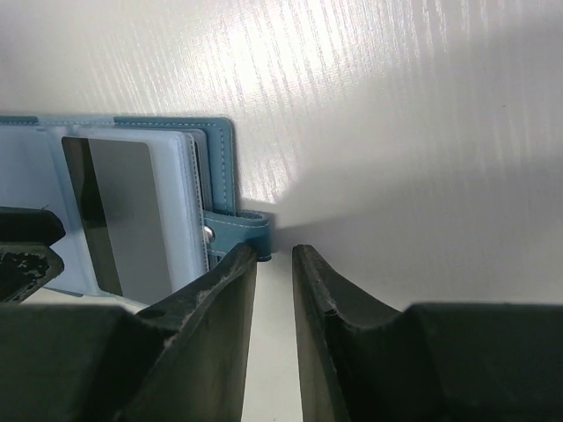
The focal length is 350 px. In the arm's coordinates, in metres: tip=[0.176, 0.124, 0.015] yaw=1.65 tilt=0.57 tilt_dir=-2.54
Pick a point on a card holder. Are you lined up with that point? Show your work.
Card holder: at (186, 151)
Spot straight below the gripper: (274, 249)
Gap right in the image ~ -0.034 m
Gap up in the image ~ 0.043 m
Image right, in the arm's axes = (cos(yaw), sin(yaw)) = (cos(1.65), sin(1.65)) = (-0.079, 0.997)
Image up, in the arm's axes = (-sin(yaw), cos(yaw)) = (-0.997, -0.079)
Move = gap right * image right + gap up * image up = -0.034 * (-0.079, 0.997) + 0.043 * (-0.997, -0.079) = (-0.040, -0.037) m
Goal = tip + move = (0.176, 0.124) + (-0.040, -0.037) = (0.136, 0.087) m
Distance to move = sqrt((-0.040)**2 + (-0.037)**2) = 0.054 m
Lined up (within 0.02 m)? 0.054 >= 0.02, so no
